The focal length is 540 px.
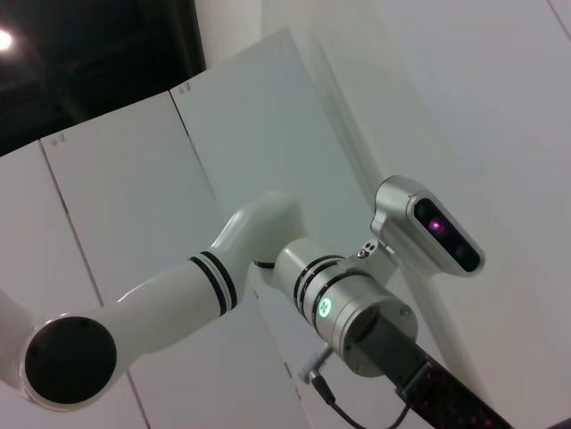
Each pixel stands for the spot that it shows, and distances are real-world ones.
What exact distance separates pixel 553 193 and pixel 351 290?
0.41 metres

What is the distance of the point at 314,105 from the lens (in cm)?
125.8

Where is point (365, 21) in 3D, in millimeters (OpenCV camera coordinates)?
(125, -330, 927)

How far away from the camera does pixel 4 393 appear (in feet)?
4.11

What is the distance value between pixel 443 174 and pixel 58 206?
0.93 metres

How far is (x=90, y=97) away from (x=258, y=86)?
283.9 centimetres

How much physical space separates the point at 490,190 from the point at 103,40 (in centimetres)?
324.2

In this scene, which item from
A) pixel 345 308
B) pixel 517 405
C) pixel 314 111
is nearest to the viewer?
pixel 345 308

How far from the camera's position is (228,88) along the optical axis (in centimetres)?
131.3

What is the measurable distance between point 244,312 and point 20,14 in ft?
8.33

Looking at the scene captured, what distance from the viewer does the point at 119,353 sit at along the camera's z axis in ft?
1.26

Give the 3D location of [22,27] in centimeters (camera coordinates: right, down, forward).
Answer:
(-150.3, -105.4, 304.6)

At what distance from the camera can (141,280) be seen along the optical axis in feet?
4.23

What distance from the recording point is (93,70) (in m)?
3.59

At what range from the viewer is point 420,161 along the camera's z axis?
0.95 metres

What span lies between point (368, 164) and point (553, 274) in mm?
543

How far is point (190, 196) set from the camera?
1.31 m

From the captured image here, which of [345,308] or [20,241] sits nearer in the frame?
[345,308]

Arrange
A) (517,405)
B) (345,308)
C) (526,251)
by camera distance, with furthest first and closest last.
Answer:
(517,405) → (526,251) → (345,308)

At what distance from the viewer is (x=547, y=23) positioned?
1.799 ft

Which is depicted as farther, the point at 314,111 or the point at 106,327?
the point at 314,111

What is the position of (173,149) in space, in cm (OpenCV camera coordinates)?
(-28.9, -16.2, 132.3)
